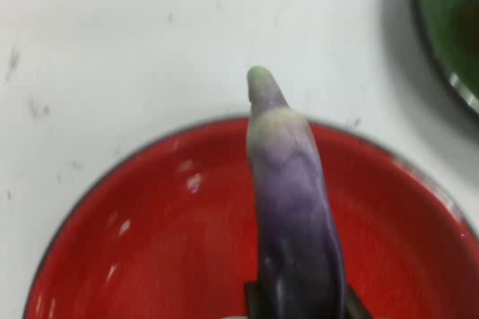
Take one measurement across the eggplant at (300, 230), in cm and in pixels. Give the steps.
Actual size: about 2.2 cm
Edge pixels: (259, 234), (335, 227)
Apparent size = sqrt((335 - 259)^2 + (234 - 227)^2) = 76 px
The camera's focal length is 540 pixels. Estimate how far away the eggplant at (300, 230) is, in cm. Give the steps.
Depth = focal length * actual size / apparent size = 540 * 2.2 / 76 = 15.6 cm
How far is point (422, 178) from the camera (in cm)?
25.9
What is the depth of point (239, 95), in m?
0.319
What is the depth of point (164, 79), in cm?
32.8
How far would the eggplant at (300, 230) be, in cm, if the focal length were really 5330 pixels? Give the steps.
Depth = focal length * actual size / apparent size = 5330 * 2.2 / 76 = 154.3 cm
